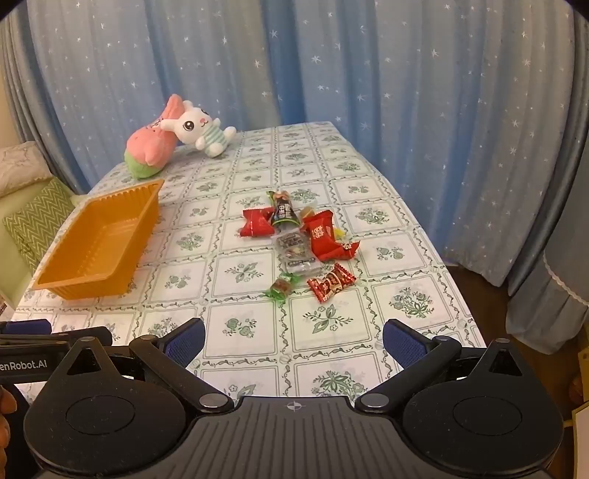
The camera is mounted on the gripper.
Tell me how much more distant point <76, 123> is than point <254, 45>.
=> 32.6 cm.
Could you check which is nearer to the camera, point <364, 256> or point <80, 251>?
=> Point <364, 256>.
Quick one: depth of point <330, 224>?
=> 37.8 cm.
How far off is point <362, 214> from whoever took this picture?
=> 44.2 cm.
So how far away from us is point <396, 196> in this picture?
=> 46.9 cm.
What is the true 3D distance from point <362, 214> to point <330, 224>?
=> 9.3 cm.
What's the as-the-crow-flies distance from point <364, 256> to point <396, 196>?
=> 17.0 cm.
